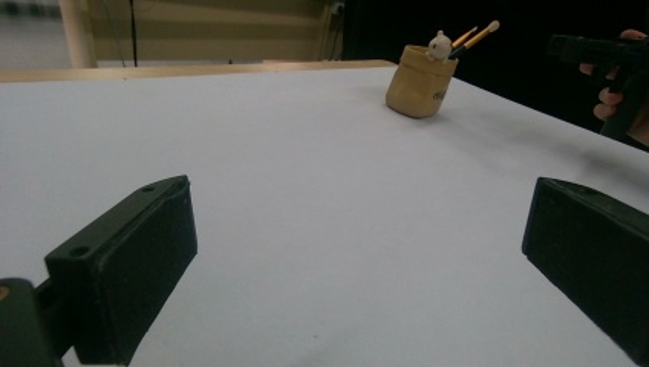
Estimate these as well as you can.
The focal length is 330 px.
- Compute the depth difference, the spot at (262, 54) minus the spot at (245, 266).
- 63.8 in
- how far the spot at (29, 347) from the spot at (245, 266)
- 5.7 in
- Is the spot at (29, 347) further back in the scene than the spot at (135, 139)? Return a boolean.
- False
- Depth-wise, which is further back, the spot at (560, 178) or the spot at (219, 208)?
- The spot at (560, 178)
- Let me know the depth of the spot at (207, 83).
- 15.8 in
